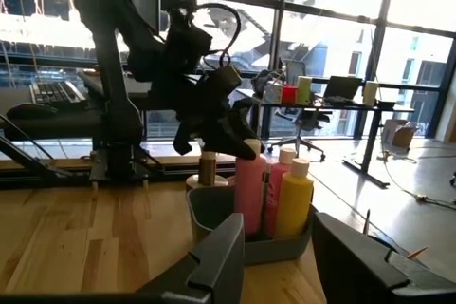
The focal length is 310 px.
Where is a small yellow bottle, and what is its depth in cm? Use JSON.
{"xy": [293, 200], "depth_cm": 47.1}
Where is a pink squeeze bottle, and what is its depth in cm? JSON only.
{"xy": [249, 167], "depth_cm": 49.8}
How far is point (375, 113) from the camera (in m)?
3.009
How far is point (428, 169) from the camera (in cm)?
368.8
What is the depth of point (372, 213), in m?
2.519
